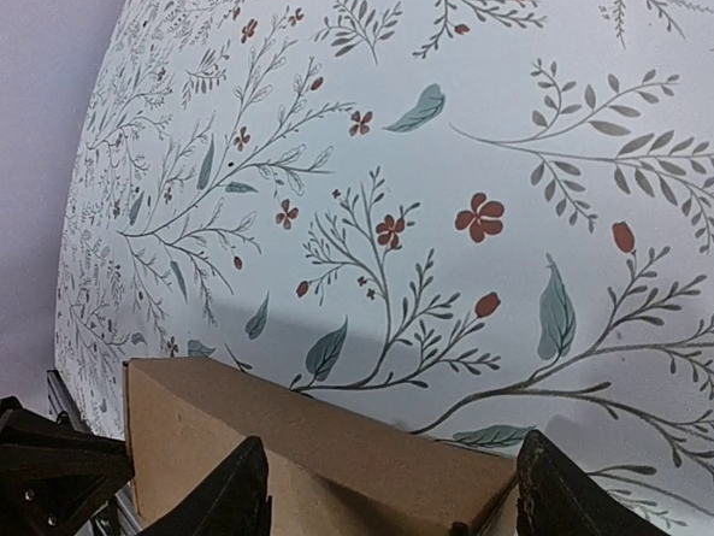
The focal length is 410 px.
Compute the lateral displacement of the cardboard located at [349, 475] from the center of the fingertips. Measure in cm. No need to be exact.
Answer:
left: 1 centimeter
